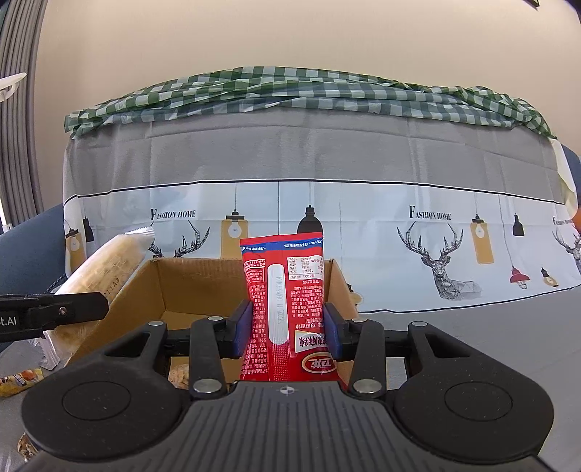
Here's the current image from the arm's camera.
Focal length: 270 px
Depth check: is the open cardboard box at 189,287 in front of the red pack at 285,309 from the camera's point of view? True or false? False.
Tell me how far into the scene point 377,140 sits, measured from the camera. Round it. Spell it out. Sixty centimetres.
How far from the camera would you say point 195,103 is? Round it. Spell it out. Fifty-five centimetres.
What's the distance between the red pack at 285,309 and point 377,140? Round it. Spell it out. Fifty-seven centimetres.
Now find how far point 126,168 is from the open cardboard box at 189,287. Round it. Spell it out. Forty-one centimetres.
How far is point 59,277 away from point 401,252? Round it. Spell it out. Eighty-one centimetres.
